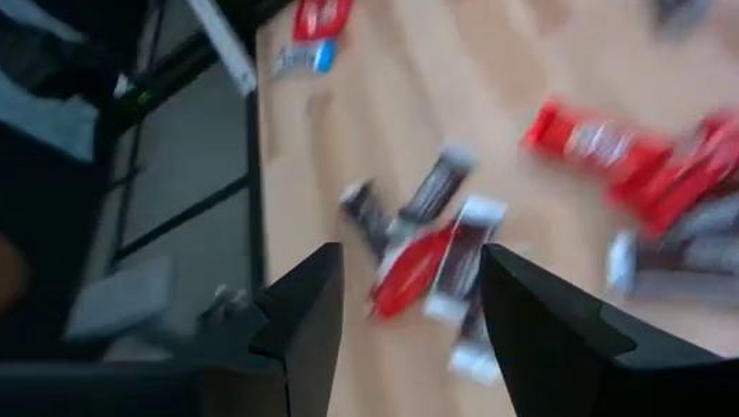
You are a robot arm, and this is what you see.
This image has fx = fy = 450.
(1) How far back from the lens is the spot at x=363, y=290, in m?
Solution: 0.334
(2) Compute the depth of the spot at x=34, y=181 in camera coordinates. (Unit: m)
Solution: 2.162
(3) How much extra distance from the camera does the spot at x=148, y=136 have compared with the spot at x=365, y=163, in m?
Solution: 2.192
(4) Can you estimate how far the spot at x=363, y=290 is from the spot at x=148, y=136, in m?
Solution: 2.610
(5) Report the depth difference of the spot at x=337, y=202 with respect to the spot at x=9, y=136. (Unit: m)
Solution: -1.736
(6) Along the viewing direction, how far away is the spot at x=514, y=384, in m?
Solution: 0.089
